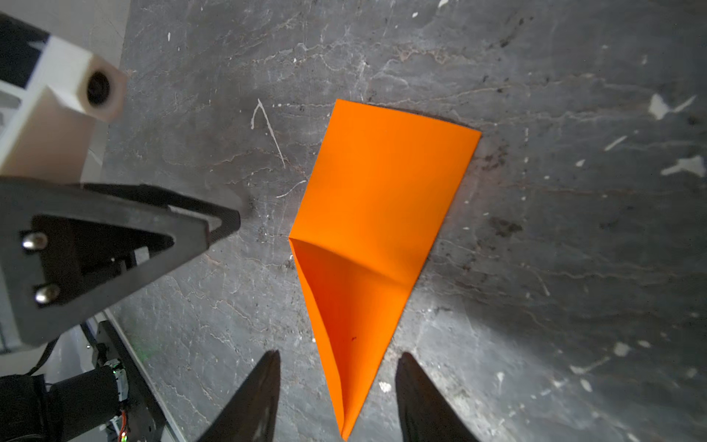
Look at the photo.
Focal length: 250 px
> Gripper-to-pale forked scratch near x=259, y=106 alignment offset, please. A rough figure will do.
left 68 millimeters; up 74 millimeters
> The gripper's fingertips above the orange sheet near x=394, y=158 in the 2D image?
no
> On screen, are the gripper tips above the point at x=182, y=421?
yes
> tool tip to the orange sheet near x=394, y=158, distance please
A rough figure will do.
113 millimeters
